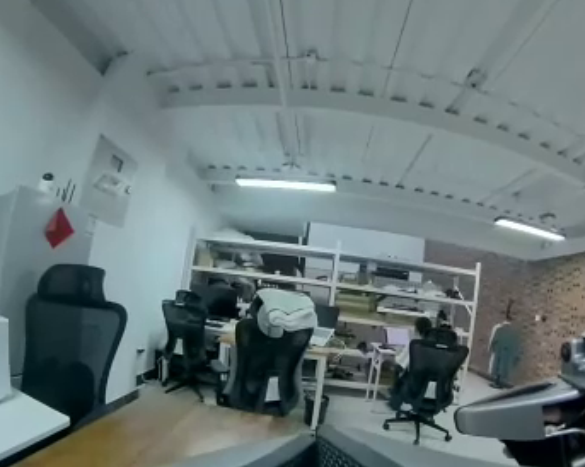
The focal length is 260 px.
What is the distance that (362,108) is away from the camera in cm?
205.6

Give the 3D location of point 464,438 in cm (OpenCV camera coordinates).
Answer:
(167.0, 187.1, 162.7)

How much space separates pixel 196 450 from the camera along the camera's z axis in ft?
1.646

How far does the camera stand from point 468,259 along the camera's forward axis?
482.7cm

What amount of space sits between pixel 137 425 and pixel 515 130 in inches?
125.86

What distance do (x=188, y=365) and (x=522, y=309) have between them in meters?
5.423

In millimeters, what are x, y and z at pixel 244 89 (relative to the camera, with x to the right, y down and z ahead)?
(-407, -1244, 2183)

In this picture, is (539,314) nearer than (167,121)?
No

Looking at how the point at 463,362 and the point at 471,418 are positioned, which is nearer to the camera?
the point at 471,418

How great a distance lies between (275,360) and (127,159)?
6.296 ft

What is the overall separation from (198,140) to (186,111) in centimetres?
74.7

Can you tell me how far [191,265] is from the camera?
3.341 m

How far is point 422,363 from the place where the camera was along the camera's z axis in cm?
184.7

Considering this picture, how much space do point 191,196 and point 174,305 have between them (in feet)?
5.245

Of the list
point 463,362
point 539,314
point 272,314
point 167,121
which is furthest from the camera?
point 539,314

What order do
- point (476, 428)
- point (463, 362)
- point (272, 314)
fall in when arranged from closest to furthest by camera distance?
point (476, 428) < point (272, 314) < point (463, 362)

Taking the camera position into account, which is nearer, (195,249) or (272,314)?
(272,314)

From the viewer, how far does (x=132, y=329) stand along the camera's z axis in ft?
6.985

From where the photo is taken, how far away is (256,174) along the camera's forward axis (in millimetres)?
3718

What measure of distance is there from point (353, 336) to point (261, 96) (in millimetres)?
2925

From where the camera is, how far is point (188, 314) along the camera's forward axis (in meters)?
2.278

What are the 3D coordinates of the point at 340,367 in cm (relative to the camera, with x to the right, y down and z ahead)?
(67.4, 187.0, 325.1)

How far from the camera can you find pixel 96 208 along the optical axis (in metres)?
1.668
